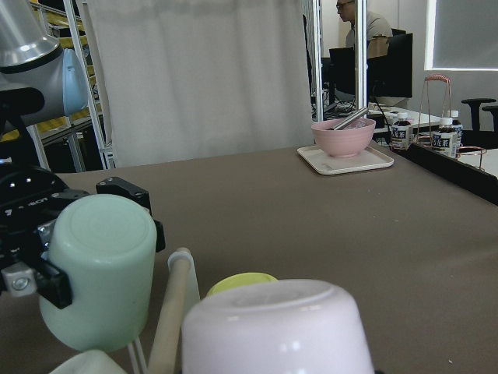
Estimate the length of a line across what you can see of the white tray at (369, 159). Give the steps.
True size ≈ 25.6 cm
Opposite edges: (306, 160), (393, 161)
Size in pixels = √((393 − 306)² + (161 − 160)²) = 87 px
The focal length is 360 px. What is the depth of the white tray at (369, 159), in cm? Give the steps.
Depth = focal length × true size ÷ size in pixels = 360 × 25.6 ÷ 87 = 105.9 cm
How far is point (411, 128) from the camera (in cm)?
113.2
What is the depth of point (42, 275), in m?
0.232
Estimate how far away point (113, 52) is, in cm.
176.8
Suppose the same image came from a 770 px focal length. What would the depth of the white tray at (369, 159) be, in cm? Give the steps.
Depth = focal length × true size ÷ size in pixels = 770 × 25.6 ÷ 87 = 226.6 cm
